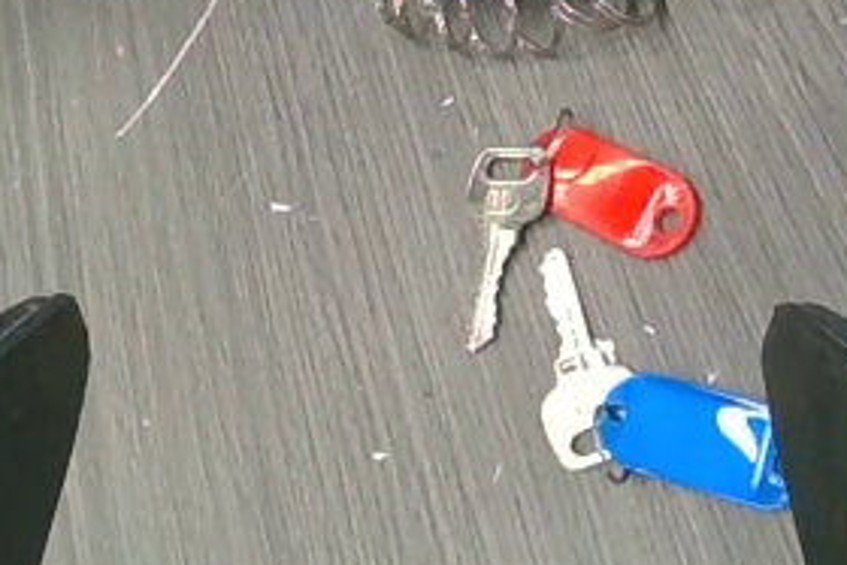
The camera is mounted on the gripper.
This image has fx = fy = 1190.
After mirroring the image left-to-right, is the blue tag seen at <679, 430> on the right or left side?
left
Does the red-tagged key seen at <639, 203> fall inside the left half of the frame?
no
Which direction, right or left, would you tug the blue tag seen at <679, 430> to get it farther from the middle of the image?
right
